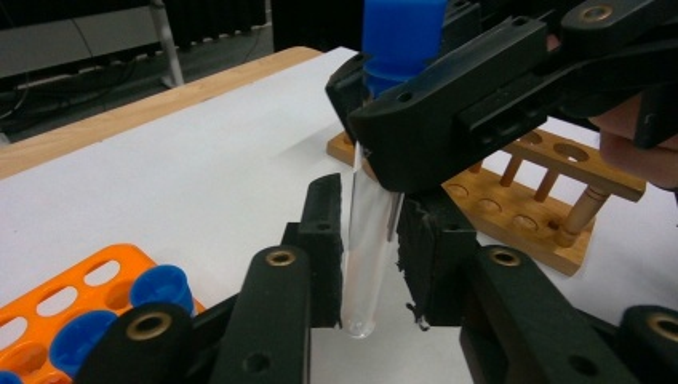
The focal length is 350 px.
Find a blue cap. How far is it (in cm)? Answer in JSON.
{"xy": [160, 284], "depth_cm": 10.6}
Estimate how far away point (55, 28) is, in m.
1.315
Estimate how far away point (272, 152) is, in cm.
36.0
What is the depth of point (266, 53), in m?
2.171
